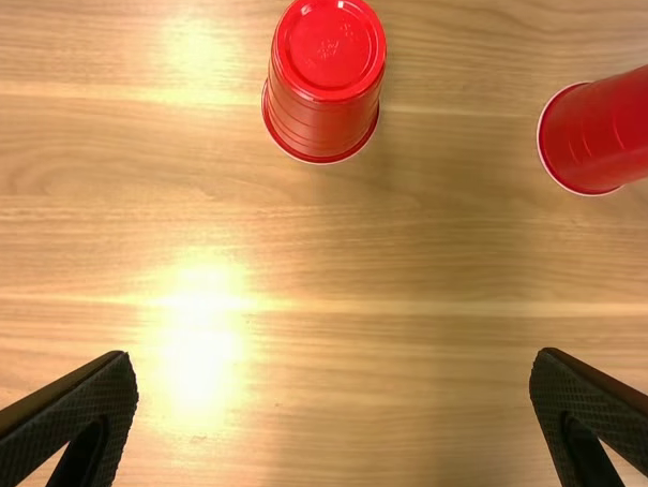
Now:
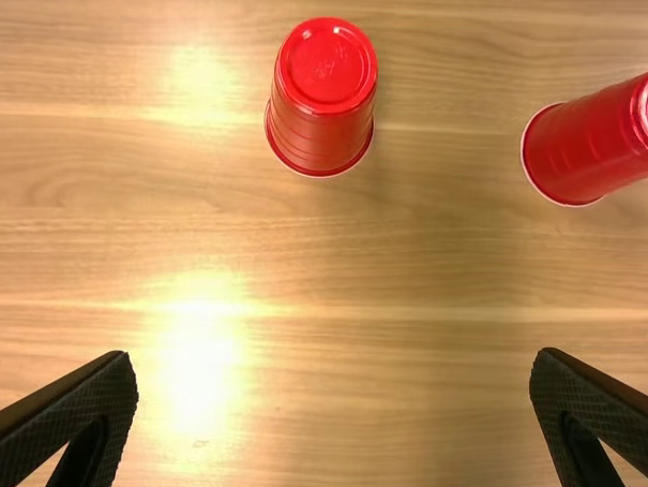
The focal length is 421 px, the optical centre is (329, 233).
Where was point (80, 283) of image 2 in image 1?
[69, 276]
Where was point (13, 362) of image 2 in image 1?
[1, 357]
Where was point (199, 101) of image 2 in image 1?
[191, 80]
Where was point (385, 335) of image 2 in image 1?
[388, 330]
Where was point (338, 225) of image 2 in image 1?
[341, 215]
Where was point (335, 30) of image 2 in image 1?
[339, 4]
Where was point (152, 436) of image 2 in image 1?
[151, 433]
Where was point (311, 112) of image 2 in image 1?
[311, 98]
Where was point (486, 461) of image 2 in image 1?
[490, 457]
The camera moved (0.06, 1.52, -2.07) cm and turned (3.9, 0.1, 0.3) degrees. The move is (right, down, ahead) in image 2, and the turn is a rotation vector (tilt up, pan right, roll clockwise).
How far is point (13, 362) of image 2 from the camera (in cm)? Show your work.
In image 1: (1, 357)
Lens distortion: small
Corrected for the turn = (1, 357) rotated by (-3.9, -0.1, -0.3) degrees = (-7, 391)
Parallax in y = 391 - 362 = 29 px
Pixels from centre = 391 - 233 = 158 px
Depth = (focal length * move down - pixels from centre * move ahead) / parallax = (421 * 1.52 - 158 * (-2.07)) / 29 = (639.92 - (-327.06)) / 29 = 966.98 / 29 = 33.3 cm
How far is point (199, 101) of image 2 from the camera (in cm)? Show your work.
In image 1: (191, 80)
Lens distortion: small
Corrected for the turn = (191, 80) rotated by (-3.9, -0.1, -0.3) degrees = (193, 112)
Parallax in y = 112 - 101 = 11 px
Pixels from centre = 112 - 233 = -121 px
Depth = (focal length * move down - pixels from centre * move ahead) / parallax = (421 * 1.52 - (-121) * (-2.07)) / 11 = (639.92 - 250.47) / 11 = 389.45 / 11 = 35.4 cm
